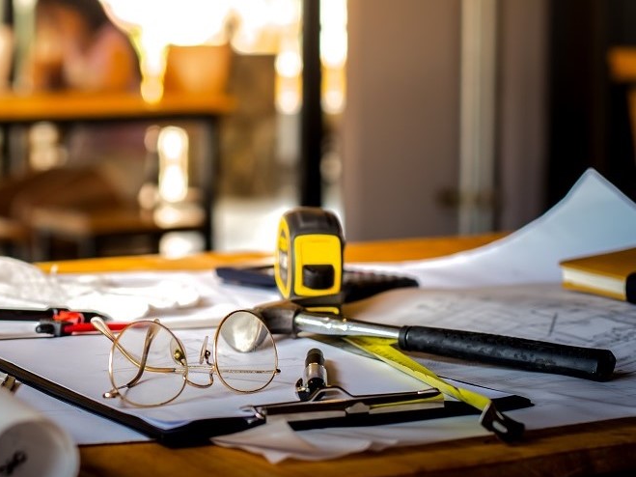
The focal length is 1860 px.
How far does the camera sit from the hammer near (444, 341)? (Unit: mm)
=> 1187
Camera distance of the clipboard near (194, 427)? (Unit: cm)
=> 102.6
